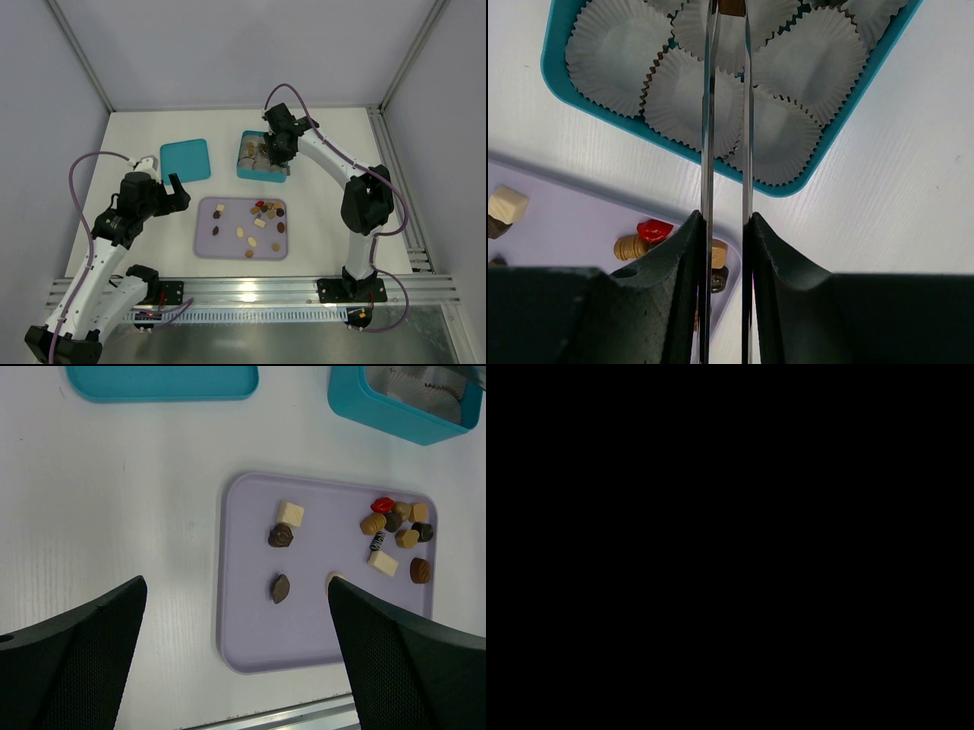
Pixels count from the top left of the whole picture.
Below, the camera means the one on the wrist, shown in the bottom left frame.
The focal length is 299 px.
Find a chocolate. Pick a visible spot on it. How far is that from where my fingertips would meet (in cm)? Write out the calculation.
Where the fingertips would meet: at (237, 585), depth ≈ 14.9 cm
Chocolate: at (373, 523), depth ≈ 36.8 cm
Ahead = object depth − fingertip depth = 36.8 − 14.9 = 21.9 cm
Right of the fingertips ≈ 16.4 cm
Down from the fingertips ≈ -5.1 cm
Distance = √(ahead² + right² + down²) = √(21.9² + 16.4² + (-5.1)²) = 27.8 cm
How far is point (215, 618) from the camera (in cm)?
31.9
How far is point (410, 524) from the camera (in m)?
0.41
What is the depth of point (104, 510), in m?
0.28
